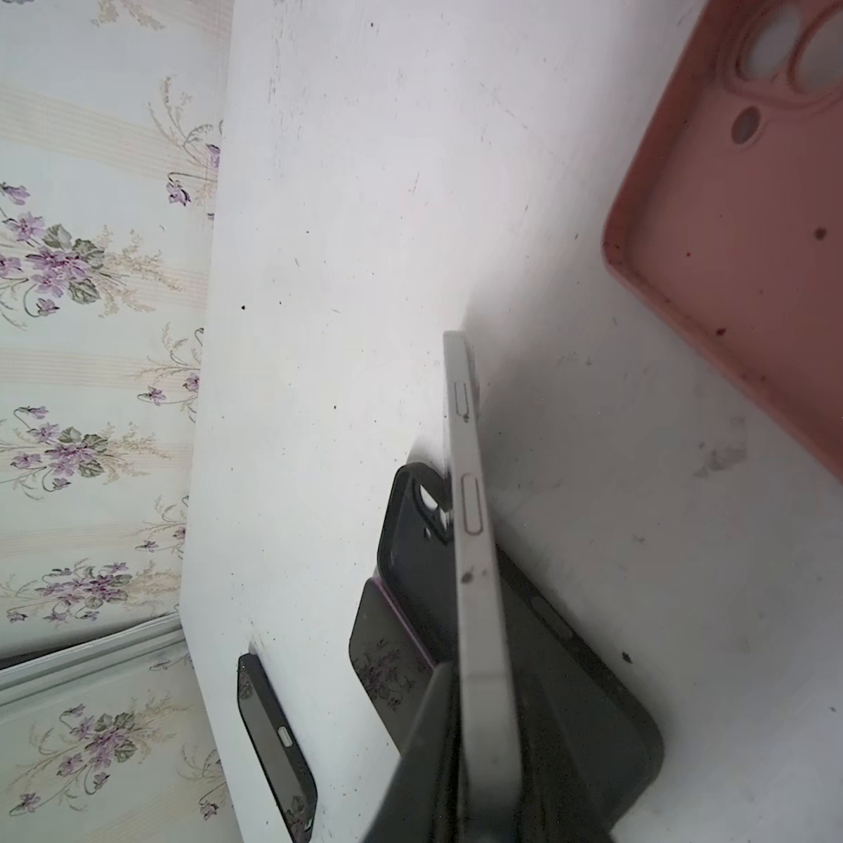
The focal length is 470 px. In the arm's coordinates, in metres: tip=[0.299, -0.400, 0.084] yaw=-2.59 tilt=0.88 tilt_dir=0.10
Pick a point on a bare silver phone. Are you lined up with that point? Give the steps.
Bare silver phone: pixel (471, 510)
Where the gripper would land, going straight down: (668, 571)
Error right in the image ≈ -0.008 m
Error up in the image ≈ 0.032 m
Image right, in the arm's axes = (cos(yaw), sin(yaw)) = (cos(-2.59), sin(-2.59)) = (-0.852, -0.524)
Image up, in the arm's axes = (-sin(yaw), cos(yaw)) = (0.524, -0.852)
Move = error right × image right + error up × image up = -0.008 × (-0.852, -0.524) + 0.032 × (0.524, -0.852) = (0.024, -0.023) m
Goal = tip + move = (0.299, -0.400) + (0.024, -0.023) = (0.323, -0.423) m
Distance to move = √(0.024² + (-0.023)²) = 0.033 m
Lined up (within 0.02 m)? 0.033 ≥ 0.02, so no
